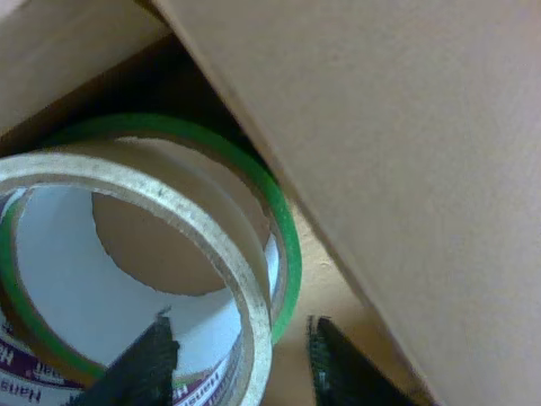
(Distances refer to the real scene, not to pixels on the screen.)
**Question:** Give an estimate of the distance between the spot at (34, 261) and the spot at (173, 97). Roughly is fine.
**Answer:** 0.08m.

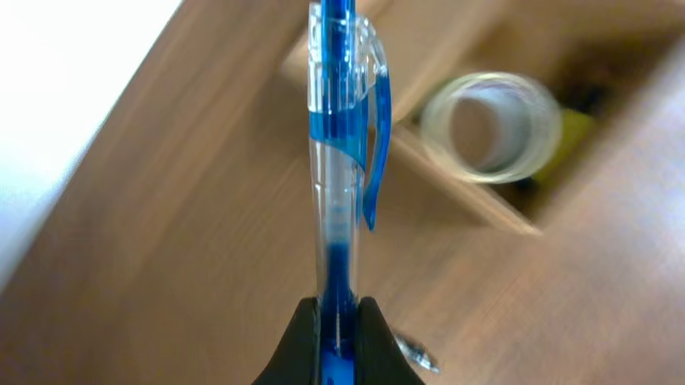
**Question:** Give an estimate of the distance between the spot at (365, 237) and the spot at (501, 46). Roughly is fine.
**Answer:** 0.24m.

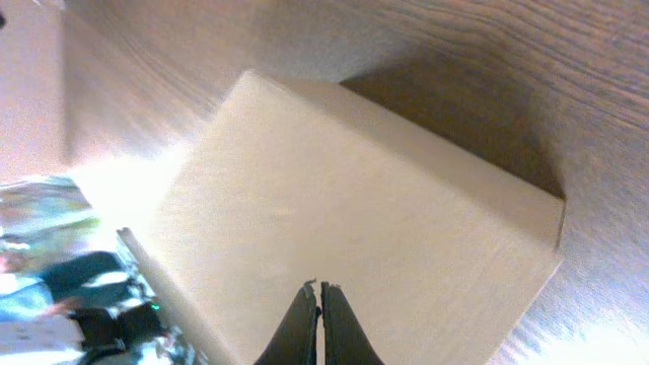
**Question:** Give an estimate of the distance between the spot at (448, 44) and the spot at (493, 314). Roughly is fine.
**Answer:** 0.18m.

